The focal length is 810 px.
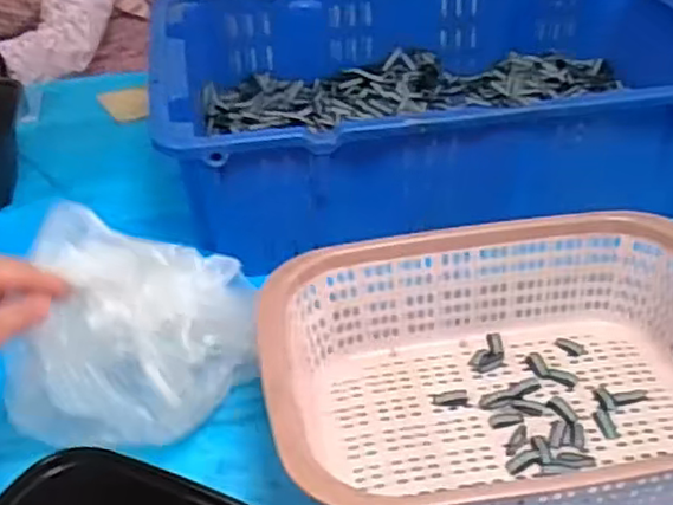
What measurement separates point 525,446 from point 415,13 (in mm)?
679

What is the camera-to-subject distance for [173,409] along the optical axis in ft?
1.980

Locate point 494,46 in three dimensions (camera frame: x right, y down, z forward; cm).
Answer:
(22.2, -28.7, 113.2)

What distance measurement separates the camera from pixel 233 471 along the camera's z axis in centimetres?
62.9

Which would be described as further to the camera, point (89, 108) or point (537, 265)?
point (89, 108)

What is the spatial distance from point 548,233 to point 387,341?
0.171 meters

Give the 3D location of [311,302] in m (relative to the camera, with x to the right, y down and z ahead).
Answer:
(-0.021, 0.042, 0.681)

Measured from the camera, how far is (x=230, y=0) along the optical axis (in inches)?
41.62

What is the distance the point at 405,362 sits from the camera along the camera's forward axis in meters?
0.714

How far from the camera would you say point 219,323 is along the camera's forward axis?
0.654 metres

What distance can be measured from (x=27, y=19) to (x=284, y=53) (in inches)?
21.60

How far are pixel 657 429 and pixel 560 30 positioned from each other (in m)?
0.681

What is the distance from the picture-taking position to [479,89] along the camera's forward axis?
111.3 cm

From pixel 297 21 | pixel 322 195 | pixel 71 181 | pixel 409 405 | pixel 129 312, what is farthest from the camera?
pixel 297 21

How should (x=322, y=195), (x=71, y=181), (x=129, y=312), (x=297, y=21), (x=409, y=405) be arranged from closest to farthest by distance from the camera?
(x=129, y=312)
(x=409, y=405)
(x=322, y=195)
(x=71, y=181)
(x=297, y=21)

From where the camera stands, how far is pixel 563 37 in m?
1.146

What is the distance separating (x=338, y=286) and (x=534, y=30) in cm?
61.2

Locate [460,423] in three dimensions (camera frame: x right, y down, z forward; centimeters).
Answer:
(10.1, 13.9, 65.2)

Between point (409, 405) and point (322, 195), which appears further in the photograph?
point (322, 195)

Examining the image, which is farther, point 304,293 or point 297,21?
point 297,21

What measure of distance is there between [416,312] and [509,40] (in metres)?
0.563

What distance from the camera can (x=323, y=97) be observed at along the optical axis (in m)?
1.068

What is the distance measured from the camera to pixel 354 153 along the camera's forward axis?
74.8 cm
